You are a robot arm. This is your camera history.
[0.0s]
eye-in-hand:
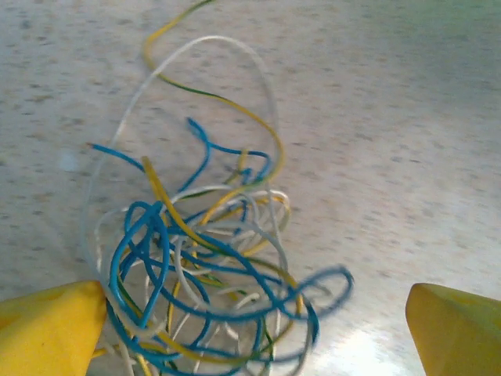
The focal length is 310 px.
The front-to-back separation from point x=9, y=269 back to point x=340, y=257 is 3.2 centimetres.
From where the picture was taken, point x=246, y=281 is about 14.0 centimetres away.
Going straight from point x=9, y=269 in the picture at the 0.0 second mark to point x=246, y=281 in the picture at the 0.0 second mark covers 9.7 centimetres.
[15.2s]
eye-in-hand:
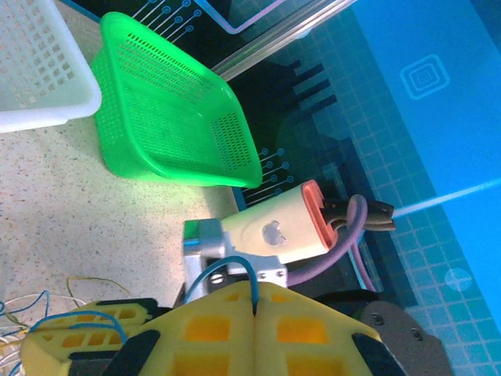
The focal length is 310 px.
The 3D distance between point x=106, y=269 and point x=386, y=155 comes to 57.0 centimetres.
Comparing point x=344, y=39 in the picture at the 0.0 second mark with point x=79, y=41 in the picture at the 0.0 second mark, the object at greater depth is point x=344, y=39 in the picture at the 0.0 second mark.
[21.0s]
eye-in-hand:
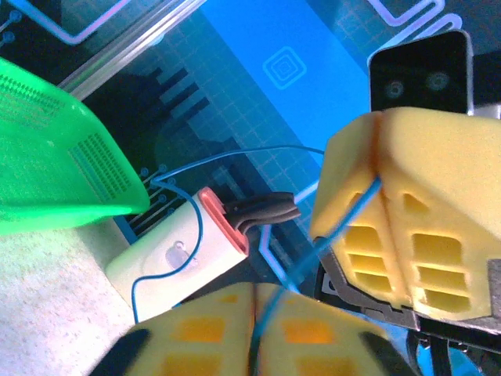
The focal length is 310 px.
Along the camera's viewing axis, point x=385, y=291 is 9.3 centimetres out.
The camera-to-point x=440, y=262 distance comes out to 7.1 centimetres.
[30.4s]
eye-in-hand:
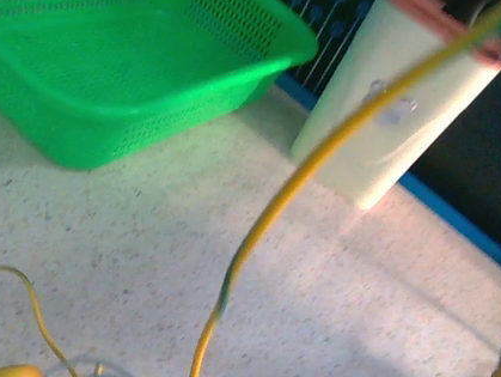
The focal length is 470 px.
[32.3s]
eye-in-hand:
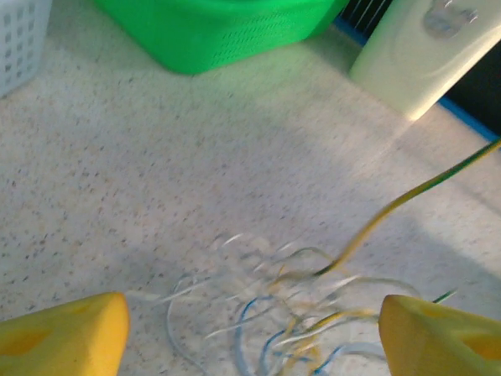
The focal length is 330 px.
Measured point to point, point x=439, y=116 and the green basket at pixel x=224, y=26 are 36.4 centimetres apart.
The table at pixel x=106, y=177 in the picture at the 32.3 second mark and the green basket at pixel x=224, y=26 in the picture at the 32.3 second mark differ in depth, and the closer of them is the table.
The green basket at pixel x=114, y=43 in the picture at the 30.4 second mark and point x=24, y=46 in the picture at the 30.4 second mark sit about 10.2 centimetres from each other.
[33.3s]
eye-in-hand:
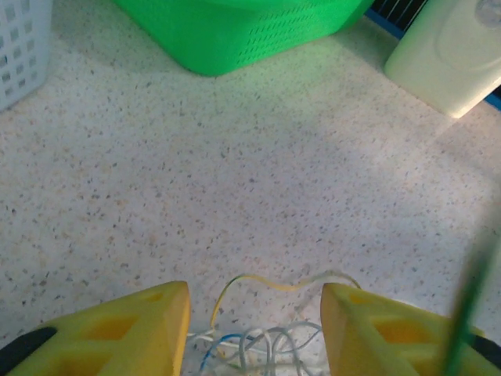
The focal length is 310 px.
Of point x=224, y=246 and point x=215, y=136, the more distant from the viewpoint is point x=215, y=136.
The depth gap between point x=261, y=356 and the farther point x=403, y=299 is 4.5 centimetres.
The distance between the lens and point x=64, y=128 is 22.0 centimetres.
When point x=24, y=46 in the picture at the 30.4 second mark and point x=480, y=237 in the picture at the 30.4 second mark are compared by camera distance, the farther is point x=480, y=237 in the picture at the 30.4 second mark.
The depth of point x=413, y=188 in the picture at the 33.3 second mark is 28.6 centimetres.
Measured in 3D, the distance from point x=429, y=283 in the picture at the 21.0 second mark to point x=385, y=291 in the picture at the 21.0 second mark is 1.6 centimetres.
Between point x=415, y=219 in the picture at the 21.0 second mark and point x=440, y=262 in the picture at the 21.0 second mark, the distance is 1.6 centimetres.
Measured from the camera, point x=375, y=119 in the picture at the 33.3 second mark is 33.1 centimetres away.
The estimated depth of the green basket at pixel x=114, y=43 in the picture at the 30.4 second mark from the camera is 54.9 centimetres.
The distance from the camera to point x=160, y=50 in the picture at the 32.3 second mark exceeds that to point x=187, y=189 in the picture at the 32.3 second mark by 5.8 centimetres.
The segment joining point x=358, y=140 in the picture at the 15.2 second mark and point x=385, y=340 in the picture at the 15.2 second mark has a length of 57.7 centimetres.
